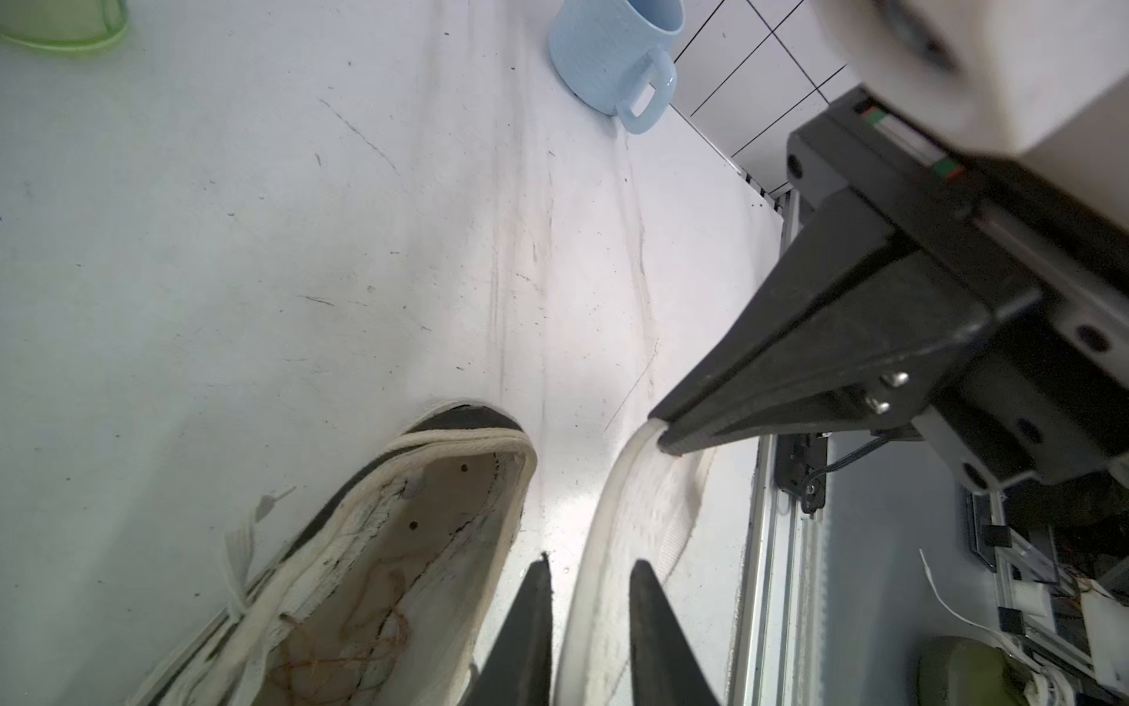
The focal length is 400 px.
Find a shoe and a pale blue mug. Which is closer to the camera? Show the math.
Shoe: at (354, 623), depth ≈ 18.7 cm
Pale blue mug: at (609, 37), depth ≈ 31.7 cm
Compare the depths: 18.7 < 31.7
Answer: shoe
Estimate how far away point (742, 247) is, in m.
0.456
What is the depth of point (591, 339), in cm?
31.4
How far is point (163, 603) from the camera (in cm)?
16.8
